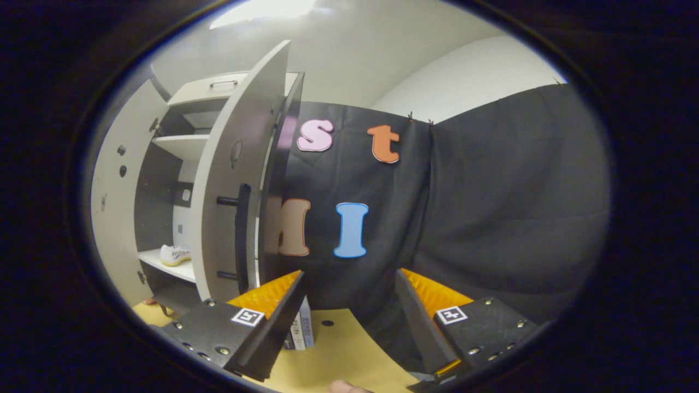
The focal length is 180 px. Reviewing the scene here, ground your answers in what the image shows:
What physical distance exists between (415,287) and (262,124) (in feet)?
1.186

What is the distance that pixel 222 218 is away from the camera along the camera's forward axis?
164 mm

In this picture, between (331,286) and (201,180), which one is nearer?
(201,180)

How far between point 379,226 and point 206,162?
0.833 metres

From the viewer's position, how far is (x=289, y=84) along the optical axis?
40.9 centimetres

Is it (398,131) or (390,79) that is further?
(390,79)

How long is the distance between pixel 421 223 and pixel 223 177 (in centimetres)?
95.3

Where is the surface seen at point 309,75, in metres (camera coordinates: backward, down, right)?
(-1.351, -1.506, -0.435)

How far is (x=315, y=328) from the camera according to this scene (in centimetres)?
59.4

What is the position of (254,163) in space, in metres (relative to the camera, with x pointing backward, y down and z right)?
(-0.285, -0.079, -0.179)

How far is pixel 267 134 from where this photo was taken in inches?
13.24

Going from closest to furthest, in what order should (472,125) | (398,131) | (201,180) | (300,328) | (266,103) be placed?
1. (201,180)
2. (266,103)
3. (300,328)
4. (472,125)
5. (398,131)

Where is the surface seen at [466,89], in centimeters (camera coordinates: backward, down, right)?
(-72.1, -82.3, 75.6)

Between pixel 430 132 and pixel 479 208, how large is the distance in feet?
2.185

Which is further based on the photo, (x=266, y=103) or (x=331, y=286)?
(x=331, y=286)

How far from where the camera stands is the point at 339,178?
0.857 m

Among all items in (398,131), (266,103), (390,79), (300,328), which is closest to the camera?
(266,103)

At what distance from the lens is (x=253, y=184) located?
0.301 meters

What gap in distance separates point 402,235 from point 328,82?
6.130ft

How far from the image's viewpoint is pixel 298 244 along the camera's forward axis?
780 millimetres

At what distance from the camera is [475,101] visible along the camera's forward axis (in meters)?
0.675

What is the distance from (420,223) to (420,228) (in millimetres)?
32

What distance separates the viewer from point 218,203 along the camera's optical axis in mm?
149
